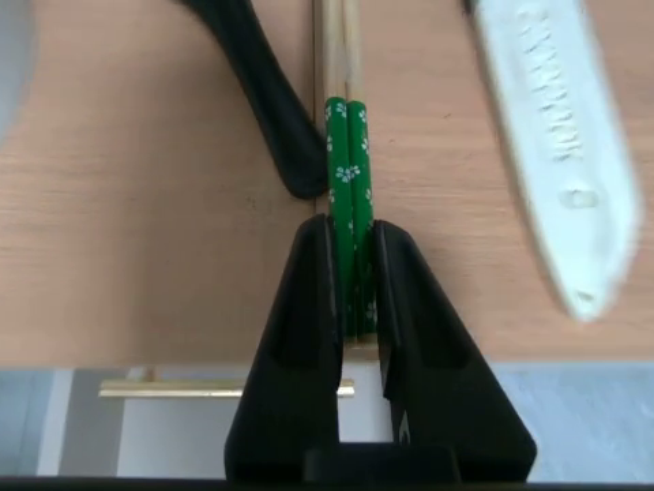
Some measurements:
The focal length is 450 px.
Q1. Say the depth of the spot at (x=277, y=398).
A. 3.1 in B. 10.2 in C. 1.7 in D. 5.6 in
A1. A

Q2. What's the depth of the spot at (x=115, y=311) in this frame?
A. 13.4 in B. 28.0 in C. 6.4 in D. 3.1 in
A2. C

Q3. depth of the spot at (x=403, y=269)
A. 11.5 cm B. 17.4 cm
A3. A

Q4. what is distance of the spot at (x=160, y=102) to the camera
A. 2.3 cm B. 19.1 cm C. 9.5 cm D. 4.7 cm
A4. B

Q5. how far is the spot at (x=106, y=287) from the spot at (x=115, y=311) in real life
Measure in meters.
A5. 0.010 m

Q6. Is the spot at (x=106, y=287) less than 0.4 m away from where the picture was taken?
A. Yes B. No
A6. A

